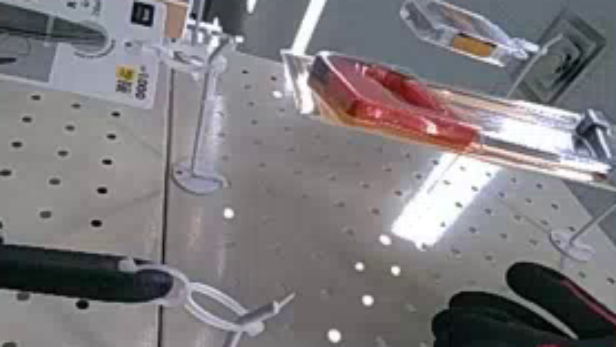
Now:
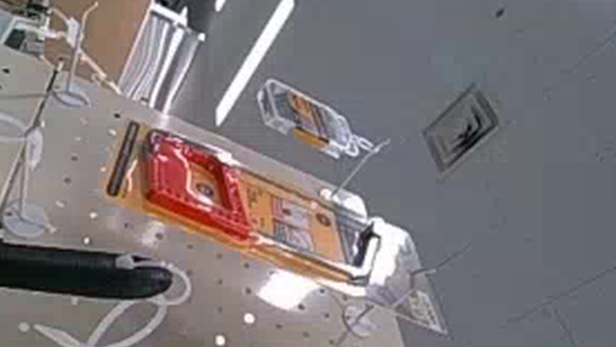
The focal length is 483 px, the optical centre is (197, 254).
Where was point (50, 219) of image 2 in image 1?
[220, 174]
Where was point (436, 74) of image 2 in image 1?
[518, 9]
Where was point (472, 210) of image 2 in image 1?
hidden
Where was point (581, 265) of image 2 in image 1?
out of view
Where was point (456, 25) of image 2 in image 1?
out of view
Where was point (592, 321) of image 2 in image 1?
out of view
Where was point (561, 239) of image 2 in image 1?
out of view
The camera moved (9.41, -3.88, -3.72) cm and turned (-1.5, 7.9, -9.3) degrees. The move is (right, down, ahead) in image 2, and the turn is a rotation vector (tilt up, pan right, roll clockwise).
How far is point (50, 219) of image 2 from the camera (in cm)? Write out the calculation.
Same point in image 1: (220, 174)
Lens distortion: small
With the camera's turn undone = (220, 174) rotated by (1.5, -7.9, 9.3) degrees = (167, 160)
Disparity in x = 167 - 50 = 117 px
Pixels from centre = 167 - 197 = -30 px
Depth = (focal length * move right - pixels from centre * move ahead) / disparity = (483 * 9.41 - (-30) * (-3.72)) / 117 = (4545.03 - 111.6) / 117 = 4433.43 / 117 = 37.9 cm
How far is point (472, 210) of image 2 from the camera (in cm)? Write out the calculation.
Same point in image 1: hidden, so can't triangulate
Estimated depth ~ 162.6 cm
